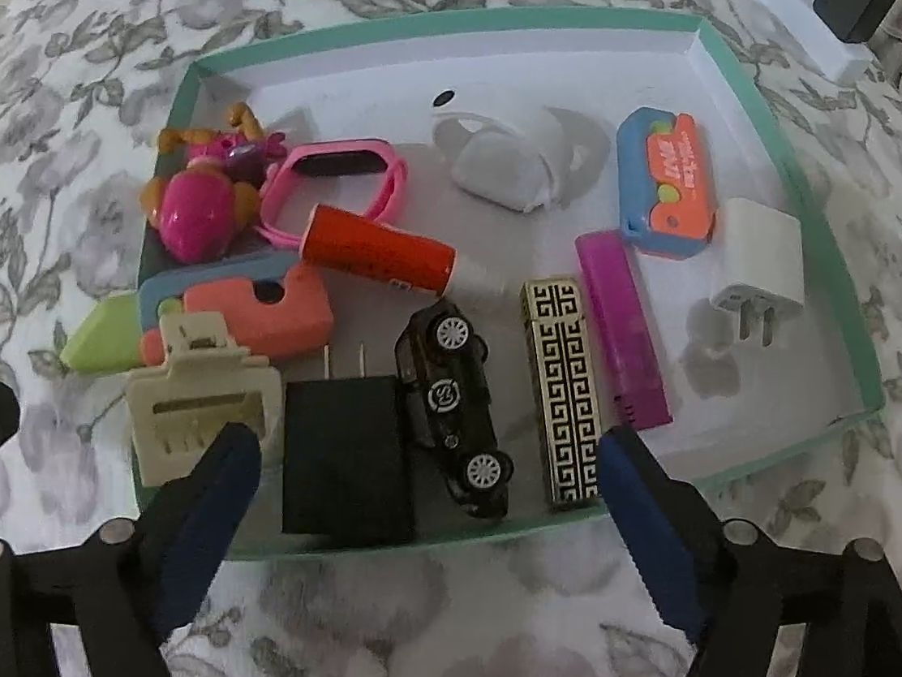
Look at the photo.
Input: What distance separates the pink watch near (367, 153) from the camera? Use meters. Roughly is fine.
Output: Maybe 0.20 m.
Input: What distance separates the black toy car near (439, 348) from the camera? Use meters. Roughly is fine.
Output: Maybe 0.16 m.
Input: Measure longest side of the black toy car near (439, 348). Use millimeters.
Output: It measures roughly 68 mm.
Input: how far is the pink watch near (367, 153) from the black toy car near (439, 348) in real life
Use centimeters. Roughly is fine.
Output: approx 9 cm
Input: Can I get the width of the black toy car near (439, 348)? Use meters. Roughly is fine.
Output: It's about 0.03 m across.
